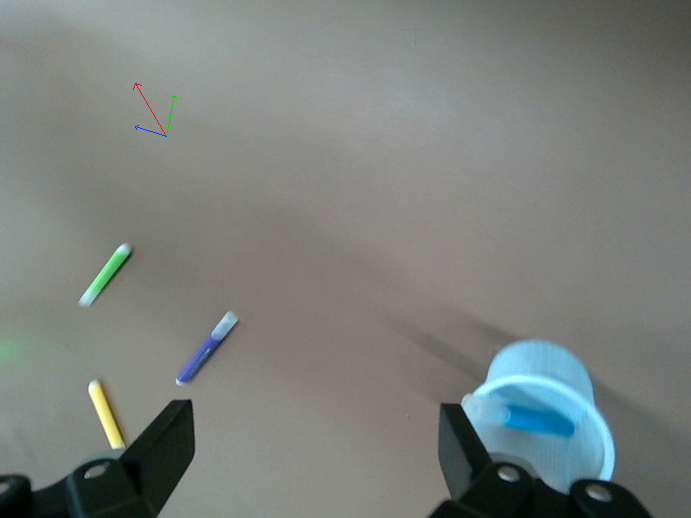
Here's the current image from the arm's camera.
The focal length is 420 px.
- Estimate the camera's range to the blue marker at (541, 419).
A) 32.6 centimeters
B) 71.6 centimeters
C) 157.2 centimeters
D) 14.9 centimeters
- A
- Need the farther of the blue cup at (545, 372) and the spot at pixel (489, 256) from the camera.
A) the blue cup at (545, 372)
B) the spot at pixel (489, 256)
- B
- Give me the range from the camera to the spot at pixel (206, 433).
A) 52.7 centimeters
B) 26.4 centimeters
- A
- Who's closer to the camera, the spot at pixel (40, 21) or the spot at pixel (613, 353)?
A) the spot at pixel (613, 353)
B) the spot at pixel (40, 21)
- A
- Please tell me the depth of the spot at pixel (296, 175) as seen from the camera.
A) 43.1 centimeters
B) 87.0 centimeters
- A
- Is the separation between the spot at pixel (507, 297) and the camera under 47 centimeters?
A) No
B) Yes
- B
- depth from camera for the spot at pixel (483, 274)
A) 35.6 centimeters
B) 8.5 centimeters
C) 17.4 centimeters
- A
